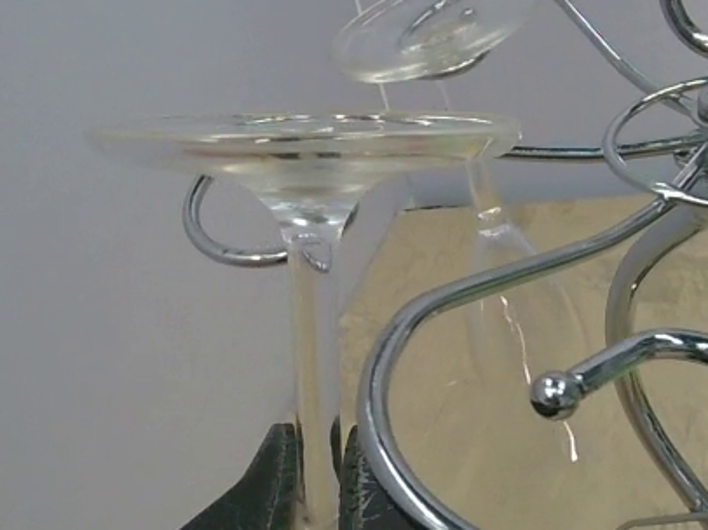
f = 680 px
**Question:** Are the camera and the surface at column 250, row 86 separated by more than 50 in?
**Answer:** No.

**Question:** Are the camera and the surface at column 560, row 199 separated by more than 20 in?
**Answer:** Yes.

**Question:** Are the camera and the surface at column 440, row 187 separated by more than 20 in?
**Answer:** Yes.

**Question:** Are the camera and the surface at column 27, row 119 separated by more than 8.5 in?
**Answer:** Yes.

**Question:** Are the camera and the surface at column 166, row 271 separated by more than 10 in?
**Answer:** Yes.

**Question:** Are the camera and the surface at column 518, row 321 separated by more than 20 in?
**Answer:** Yes.

